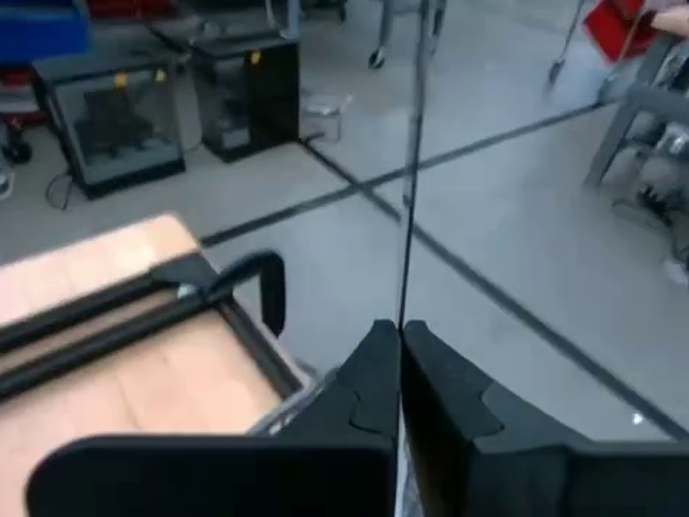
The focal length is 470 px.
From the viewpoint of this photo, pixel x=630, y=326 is 168.8 cm away.
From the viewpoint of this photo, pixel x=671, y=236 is 214.1 cm away.
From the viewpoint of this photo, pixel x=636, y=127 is 228.5 cm away.
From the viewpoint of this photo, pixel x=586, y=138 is 288.0 cm away.
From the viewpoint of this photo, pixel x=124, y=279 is 50.0 cm away.
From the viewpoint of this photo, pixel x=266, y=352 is 45.1 cm away.
